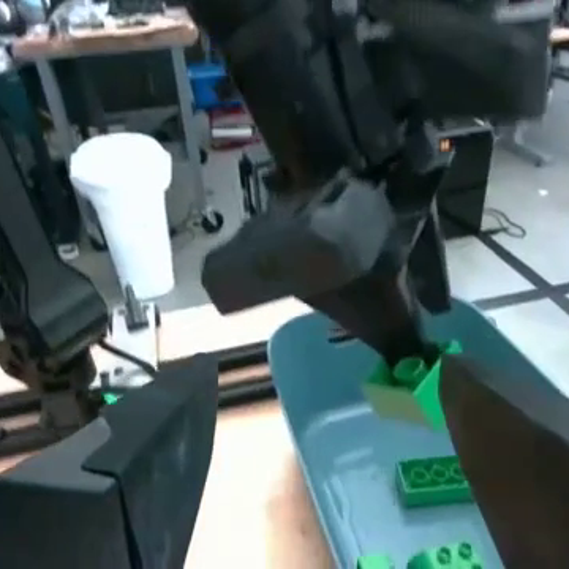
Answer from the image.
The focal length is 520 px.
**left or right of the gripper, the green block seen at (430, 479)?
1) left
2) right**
2) right

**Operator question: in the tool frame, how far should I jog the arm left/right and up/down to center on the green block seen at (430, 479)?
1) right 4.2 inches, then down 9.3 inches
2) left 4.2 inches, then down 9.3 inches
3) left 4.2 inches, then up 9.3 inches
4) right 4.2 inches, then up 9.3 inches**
1) right 4.2 inches, then down 9.3 inches

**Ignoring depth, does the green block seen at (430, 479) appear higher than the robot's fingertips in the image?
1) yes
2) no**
2) no

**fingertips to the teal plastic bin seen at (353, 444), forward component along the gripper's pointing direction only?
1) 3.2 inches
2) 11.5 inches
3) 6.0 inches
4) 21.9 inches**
2) 11.5 inches

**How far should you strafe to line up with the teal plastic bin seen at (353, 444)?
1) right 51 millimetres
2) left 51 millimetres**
1) right 51 millimetres

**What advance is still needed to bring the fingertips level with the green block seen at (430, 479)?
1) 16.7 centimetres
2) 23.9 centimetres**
2) 23.9 centimetres

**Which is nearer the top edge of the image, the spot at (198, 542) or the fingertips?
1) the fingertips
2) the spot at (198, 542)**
1) the fingertips

